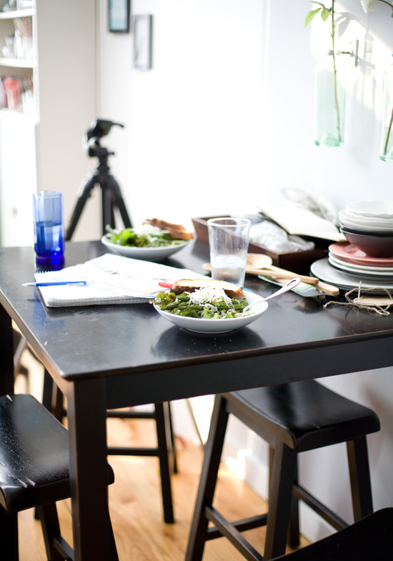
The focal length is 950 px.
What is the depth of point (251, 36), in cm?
245.7
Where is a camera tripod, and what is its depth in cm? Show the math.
Pixel: (100, 181)
Edge pixels: (101, 119), (103, 234)
Apparent size = sqrt((103 - 101)^2 + (234 - 119)^2) = 115 px
Actual size ≈ 32.5 cm
Depth = focal length * actual size / apparent size = 950 * 32.5 / 115 = 268.5 cm
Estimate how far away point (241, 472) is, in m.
2.640
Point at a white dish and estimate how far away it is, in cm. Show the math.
Pixel: (216, 324)
Edge pixels: (164, 318), (266, 309)
Apparent size = sqrt((266 - 164)^2 + (318 - 309)^2) = 102 px
Actual size ≈ 16.7 cm
Depth = focal length * actual size / apparent size = 950 * 16.7 / 102 = 155.5 cm
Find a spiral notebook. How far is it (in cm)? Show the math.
Pixel: (108, 281)
Edge pixels: (38, 289), (200, 274)
Apparent size = sqrt((200 - 38)^2 + (289 - 274)^2) = 163 px
Actual size ≈ 30.5 cm
Depth = focal length * actual size / apparent size = 950 * 30.5 / 163 = 177.8 cm
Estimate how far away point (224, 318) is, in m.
1.572
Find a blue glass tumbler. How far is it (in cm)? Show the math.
Pixel: (48, 227)
Edge pixels: (47, 191), (50, 264)
Apparent size = sqrt((50 - 47)^2 + (264 - 191)^2) = 73 px
Actual size ≈ 15.0 cm
Depth = focal length * actual size / apparent size = 950 * 15.0 / 73 = 195.2 cm
